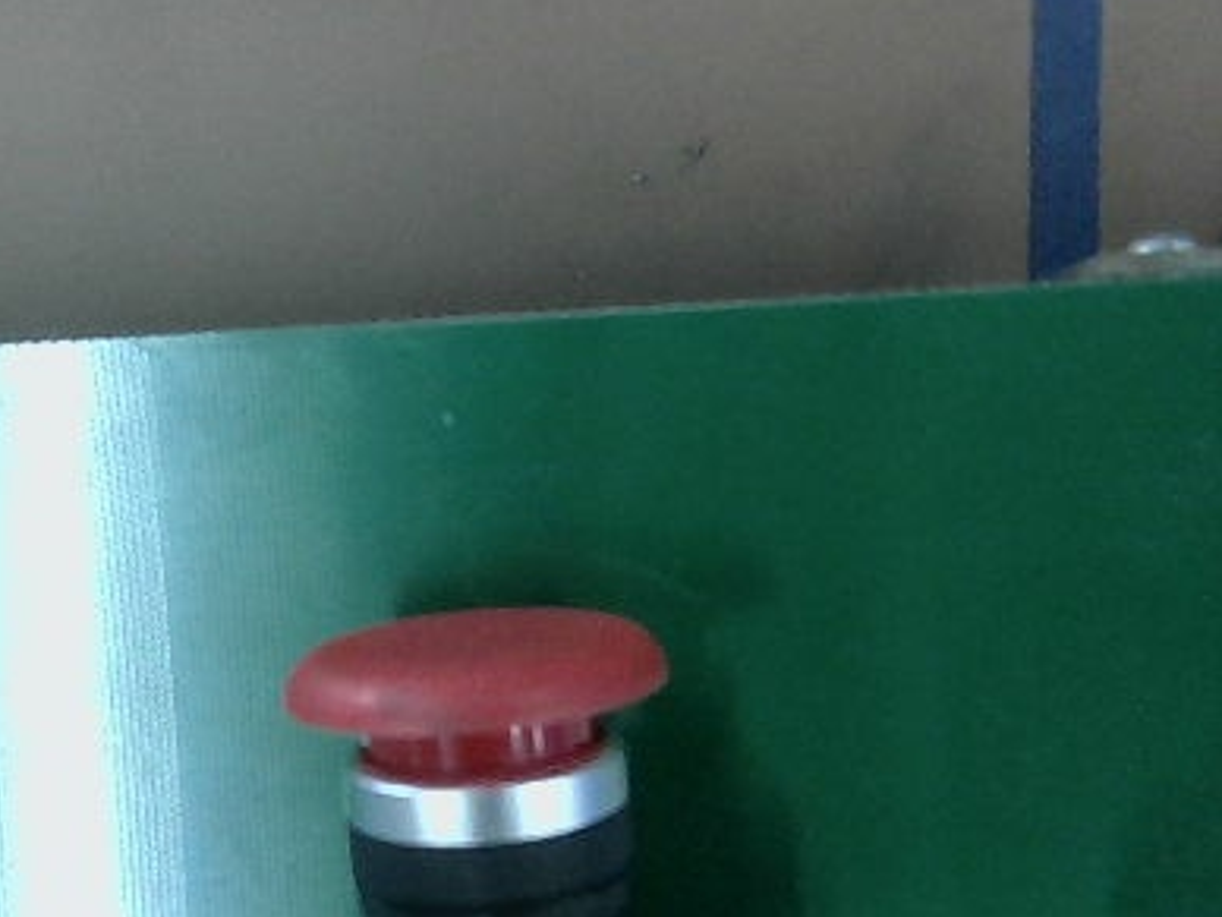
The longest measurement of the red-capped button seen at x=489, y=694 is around forty millimetres.
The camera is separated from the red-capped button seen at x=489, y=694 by one hundred forty-nine millimetres.
